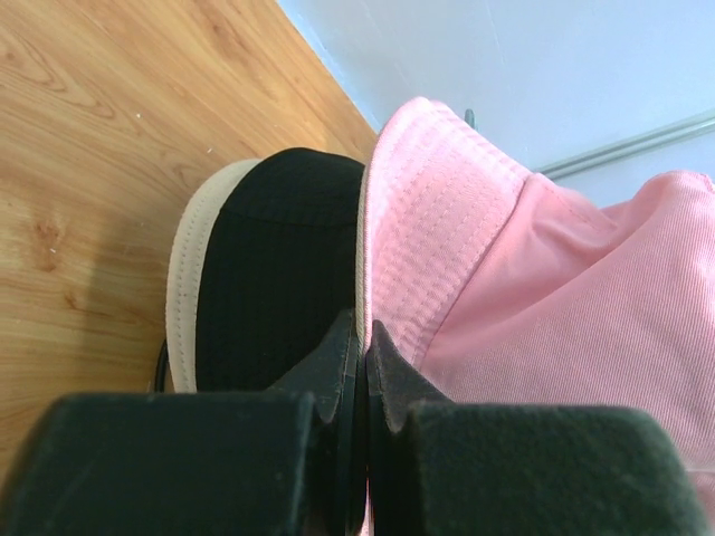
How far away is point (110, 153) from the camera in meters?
0.260

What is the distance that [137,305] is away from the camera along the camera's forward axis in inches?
9.86

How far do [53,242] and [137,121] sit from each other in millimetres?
112

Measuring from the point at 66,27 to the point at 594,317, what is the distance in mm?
325

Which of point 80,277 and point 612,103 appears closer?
point 80,277

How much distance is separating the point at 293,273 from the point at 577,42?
0.723m

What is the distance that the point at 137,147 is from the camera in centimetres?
28.2

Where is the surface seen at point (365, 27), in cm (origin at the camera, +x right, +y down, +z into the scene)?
(0.2, -35.0, 61.9)

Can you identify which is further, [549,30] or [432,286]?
[549,30]

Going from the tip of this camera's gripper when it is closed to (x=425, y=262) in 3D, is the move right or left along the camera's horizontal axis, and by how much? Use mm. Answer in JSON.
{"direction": "right", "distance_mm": 26}

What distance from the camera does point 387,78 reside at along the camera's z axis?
70.7 centimetres

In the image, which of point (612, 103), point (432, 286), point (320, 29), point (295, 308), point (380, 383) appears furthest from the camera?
point (612, 103)

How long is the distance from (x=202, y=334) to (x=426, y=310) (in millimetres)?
88

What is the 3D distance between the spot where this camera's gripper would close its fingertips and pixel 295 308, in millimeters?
27

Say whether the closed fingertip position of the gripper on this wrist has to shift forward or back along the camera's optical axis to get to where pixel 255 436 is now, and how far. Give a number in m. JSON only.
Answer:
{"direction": "back", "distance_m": 0.117}

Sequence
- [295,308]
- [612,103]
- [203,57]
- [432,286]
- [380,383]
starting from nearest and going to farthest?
[380,383], [295,308], [432,286], [203,57], [612,103]

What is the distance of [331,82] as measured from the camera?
0.642 meters

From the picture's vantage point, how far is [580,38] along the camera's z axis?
26.45 inches

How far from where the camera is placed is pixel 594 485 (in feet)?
0.101

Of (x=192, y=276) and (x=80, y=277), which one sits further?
(x=80, y=277)

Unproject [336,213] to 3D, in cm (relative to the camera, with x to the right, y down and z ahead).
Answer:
(-1.1, -2.3, 17.4)

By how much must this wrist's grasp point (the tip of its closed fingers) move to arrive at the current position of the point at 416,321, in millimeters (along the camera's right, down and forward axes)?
(22, 2, 30)

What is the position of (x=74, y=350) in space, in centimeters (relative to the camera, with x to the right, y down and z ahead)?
(-14.2, 3.8, 21.1)

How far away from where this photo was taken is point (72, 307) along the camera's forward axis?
21.6 cm

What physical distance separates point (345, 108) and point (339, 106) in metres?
0.027

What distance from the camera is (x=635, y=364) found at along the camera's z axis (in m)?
0.163

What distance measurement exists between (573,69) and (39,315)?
2.666ft
